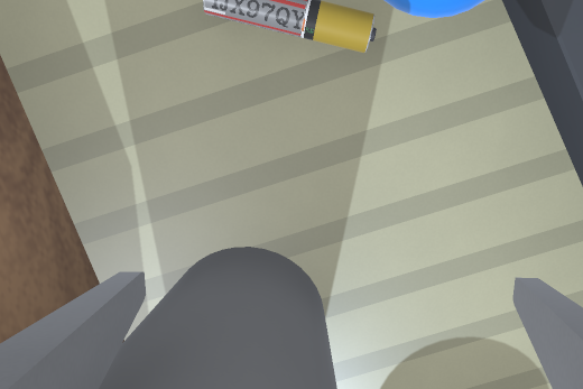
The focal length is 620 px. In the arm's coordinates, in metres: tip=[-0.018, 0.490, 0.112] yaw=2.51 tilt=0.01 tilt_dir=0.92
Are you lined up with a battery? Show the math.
Battery: pixel (288, 12)
Where the gripper would land: (333, 192)
Error right in the image ≈ -0.013 m
Error up in the image ≈ 0.051 m
Image right, in the arm's axes = (cos(yaw), sin(yaw)) = (cos(2.51), sin(2.51)) = (-0.807, 0.590)
Image up, in the arm's axes = (-sin(yaw), cos(yaw)) = (-0.590, -0.807)
Move = error right × image right + error up × image up = -0.013 × (-0.807, 0.590) + 0.051 × (-0.590, -0.807) = (-0.020, -0.049) m
Target = tip + move = (-0.018, 0.490) + (-0.020, -0.049) = (-0.038, 0.441) m
Length of the move = √((-0.020)² + (-0.049)²) = 0.053 m
Lined up (within 0.02 m)? 0.053 ≥ 0.02, so no
